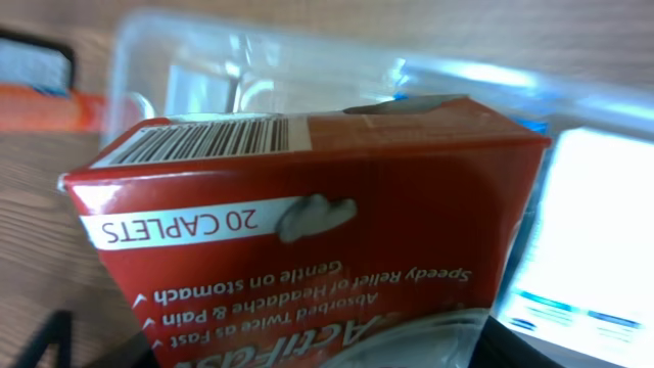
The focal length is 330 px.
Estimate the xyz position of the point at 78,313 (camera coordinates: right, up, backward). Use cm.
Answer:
(-25.3, -13.4, -33.7)

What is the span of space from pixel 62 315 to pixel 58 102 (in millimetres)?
138

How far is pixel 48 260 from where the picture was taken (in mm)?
338

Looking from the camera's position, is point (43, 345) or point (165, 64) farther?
point (165, 64)

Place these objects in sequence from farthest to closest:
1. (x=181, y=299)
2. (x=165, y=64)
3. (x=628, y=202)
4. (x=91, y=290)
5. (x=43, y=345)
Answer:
(x=91, y=290) → (x=165, y=64) → (x=43, y=345) → (x=628, y=202) → (x=181, y=299)

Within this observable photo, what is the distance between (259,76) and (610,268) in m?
0.241

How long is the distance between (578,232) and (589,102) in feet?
0.279

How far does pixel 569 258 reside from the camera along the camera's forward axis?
6.47 inches

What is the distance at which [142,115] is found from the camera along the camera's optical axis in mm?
278

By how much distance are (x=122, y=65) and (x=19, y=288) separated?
276 mm

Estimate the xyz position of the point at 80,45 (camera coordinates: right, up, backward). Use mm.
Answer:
(-215, 121, -289)

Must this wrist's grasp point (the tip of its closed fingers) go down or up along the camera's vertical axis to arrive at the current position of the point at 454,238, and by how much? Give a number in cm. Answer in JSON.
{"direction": "up", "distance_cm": 2.5}

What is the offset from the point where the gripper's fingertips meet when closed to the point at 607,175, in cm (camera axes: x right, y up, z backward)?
(13.5, 3.8, -6.1)

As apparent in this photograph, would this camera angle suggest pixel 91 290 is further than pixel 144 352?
Yes

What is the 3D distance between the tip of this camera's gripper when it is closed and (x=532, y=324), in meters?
0.142

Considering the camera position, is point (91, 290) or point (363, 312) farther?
point (91, 290)

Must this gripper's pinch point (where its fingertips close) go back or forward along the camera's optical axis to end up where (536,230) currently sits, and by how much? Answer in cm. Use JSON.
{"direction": "forward", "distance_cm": 7.2}

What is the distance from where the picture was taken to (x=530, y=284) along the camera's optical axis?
6.73 inches

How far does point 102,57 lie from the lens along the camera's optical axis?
0.932ft

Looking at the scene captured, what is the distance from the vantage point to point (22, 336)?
36.6cm

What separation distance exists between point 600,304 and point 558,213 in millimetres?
51

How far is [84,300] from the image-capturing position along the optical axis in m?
0.332

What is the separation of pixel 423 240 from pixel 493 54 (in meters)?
0.195

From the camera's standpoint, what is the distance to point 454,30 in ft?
0.685

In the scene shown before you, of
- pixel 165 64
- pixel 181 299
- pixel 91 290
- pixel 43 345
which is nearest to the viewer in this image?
pixel 181 299

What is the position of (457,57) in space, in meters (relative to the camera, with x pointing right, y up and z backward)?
(0.085, 0.080, -0.211)

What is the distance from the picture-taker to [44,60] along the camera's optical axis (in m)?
0.270
